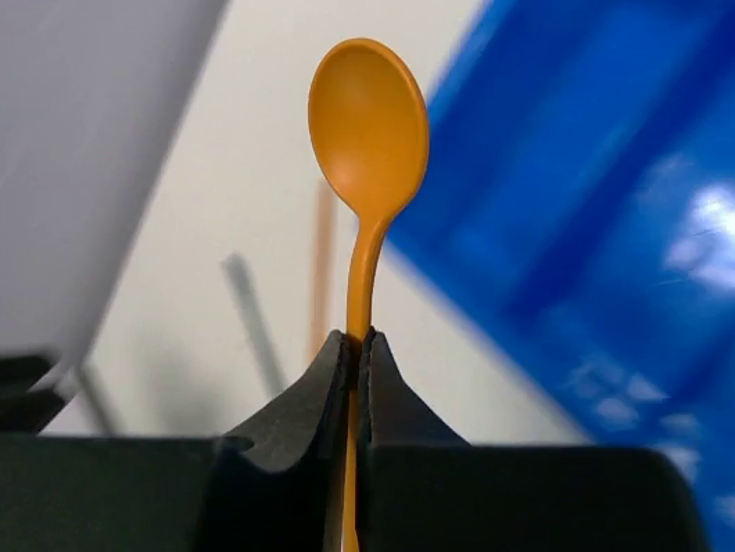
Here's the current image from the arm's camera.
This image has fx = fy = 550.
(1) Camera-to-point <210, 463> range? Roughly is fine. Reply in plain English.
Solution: Looks like 3 centimeters.
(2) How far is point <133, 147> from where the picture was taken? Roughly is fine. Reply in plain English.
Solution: I'd say 65 centimeters.
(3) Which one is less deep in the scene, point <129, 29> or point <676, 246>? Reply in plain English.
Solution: Should be point <676, 246>.
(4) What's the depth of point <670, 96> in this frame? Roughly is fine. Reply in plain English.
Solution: It's about 28 centimeters away.
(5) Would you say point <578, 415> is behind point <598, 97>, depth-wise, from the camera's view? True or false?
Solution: false
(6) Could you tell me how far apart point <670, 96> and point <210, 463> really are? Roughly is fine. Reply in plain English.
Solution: Estimated: 32 centimeters.
